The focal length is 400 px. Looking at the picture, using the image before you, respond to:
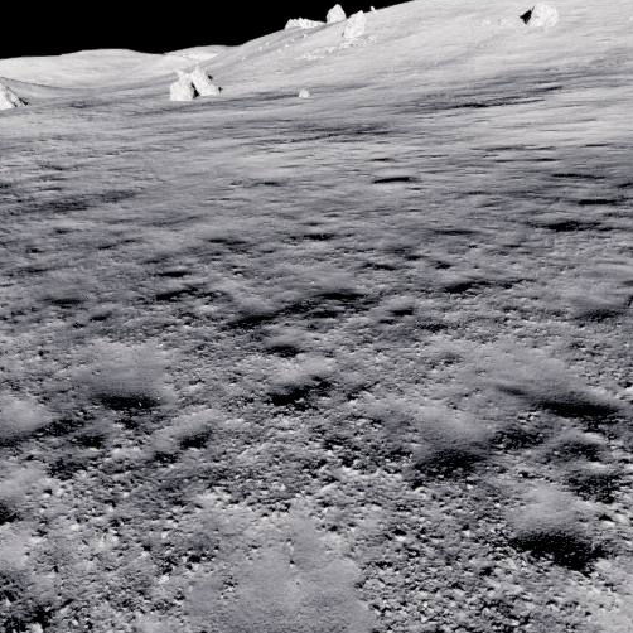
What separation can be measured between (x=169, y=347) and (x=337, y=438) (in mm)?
3413

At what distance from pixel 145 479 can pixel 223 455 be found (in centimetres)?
91

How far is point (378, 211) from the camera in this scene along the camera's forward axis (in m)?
11.8

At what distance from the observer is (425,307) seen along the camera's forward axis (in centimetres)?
733

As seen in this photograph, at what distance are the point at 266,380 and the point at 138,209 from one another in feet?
35.0

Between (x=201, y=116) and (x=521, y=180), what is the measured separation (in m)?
30.1

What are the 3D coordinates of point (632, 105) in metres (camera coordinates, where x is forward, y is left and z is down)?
(22.10, -16.60, -11.16)

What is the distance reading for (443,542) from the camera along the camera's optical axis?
153 inches

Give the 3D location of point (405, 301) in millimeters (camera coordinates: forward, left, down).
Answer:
(7514, -1612, -271)

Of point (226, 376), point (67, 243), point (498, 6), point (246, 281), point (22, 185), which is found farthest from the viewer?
point (498, 6)

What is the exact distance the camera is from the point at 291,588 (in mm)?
3596

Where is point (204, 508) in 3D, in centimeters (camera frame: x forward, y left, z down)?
(425, 119, 203)

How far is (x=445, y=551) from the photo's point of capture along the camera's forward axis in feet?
12.5

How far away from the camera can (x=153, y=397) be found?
18.8 ft

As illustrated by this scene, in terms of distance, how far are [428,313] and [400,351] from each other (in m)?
1.21

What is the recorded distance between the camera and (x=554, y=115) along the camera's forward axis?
21.5 meters

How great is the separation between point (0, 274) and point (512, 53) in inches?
2053

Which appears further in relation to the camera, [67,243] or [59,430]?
[67,243]

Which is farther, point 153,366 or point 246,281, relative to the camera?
point 246,281

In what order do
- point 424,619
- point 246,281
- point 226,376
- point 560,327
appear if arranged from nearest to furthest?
point 424,619 < point 226,376 < point 560,327 < point 246,281

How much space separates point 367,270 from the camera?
28.5ft

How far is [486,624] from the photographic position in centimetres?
334

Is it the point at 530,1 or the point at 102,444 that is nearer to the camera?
the point at 102,444
